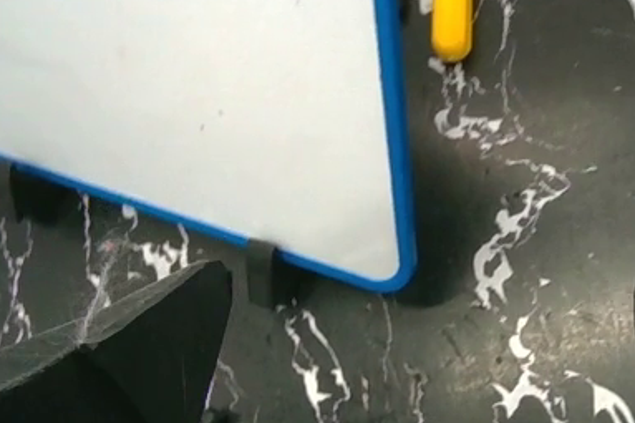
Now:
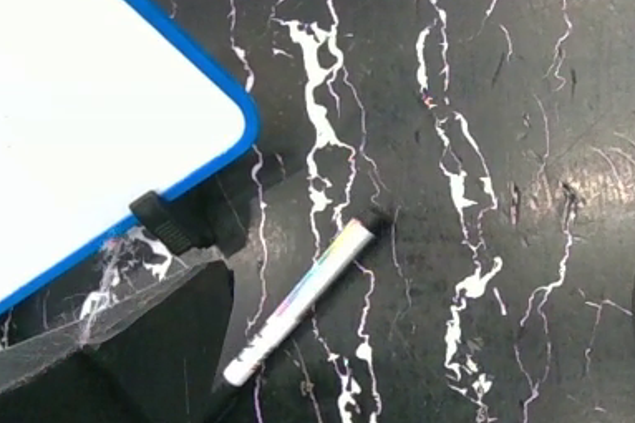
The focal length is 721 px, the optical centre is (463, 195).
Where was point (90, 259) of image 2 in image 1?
out of view
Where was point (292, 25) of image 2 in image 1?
[145, 249]
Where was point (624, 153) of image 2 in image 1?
[458, 328]
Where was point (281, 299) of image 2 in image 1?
out of view
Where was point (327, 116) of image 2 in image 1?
hidden
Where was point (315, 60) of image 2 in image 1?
hidden
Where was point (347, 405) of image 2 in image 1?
out of view
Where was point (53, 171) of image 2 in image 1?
out of view
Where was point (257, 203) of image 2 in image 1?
out of view
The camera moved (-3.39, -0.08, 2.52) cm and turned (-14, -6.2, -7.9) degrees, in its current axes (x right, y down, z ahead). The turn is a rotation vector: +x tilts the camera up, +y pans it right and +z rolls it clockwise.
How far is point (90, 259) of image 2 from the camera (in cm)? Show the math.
In image 1: out of view, so can't triangulate
Depth ≈ 35.5 cm
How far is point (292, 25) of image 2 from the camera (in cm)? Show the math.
In image 1: (145, 249)
Lens distortion: small
Without the rotation = (145, 249) rotated by (14, 6.2, 7.9) degrees = (237, 35)
Parallax in x = 237 - 292 = -55 px
Pixels from centre = 237 - 463 = -226 px
Depth = (focal length × move right - pixels from centre × move ahead) / parallax = (721 × (-3.39) - (-226) × 2.52) / (-55) = (-2444.19 - (-569.52)) / (-55) = -1874.67 / (-55) = 34.1 cm
